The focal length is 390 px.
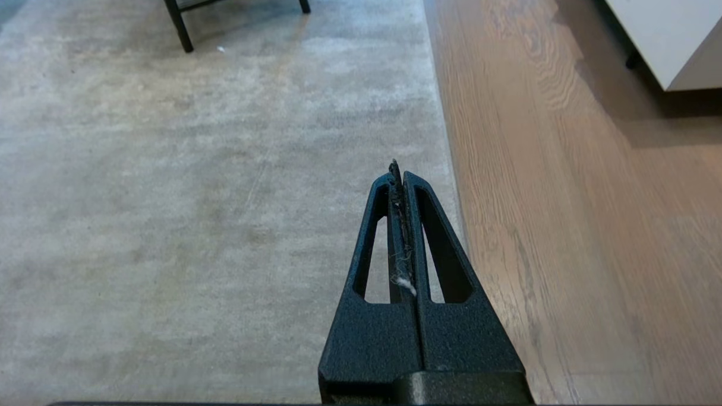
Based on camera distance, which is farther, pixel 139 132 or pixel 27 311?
pixel 139 132

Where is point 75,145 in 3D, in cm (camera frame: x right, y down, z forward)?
(-74.9, -15.1, 101.6)

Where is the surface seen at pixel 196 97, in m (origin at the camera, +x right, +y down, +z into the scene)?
(-0.458, -0.294, 1.083)

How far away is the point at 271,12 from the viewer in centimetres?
128.8

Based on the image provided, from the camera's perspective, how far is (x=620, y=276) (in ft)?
2.379

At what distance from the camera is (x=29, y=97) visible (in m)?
1.134

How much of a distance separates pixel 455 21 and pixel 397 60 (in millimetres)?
260

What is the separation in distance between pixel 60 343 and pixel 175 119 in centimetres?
58.8

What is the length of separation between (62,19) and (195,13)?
485mm

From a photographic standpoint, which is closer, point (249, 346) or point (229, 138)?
point (249, 346)

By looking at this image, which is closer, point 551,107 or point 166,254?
point 166,254

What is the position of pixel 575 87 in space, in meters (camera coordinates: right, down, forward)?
(0.571, -0.307, 1.010)

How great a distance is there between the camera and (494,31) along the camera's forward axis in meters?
1.159

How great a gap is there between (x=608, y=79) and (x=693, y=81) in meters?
0.232

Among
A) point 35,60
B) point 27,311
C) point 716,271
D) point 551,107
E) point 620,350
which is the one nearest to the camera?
point 620,350

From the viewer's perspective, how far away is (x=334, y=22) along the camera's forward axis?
4.043 ft

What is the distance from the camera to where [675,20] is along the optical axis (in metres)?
0.793

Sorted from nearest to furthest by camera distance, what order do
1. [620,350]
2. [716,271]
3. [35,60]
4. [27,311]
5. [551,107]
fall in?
[620,350], [716,271], [27,311], [551,107], [35,60]

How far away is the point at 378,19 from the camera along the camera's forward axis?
1226 millimetres

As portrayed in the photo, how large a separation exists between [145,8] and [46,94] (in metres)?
0.456

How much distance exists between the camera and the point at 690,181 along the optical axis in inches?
32.64

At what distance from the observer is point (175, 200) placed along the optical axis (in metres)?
0.902

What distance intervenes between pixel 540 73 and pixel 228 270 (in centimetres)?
94.7
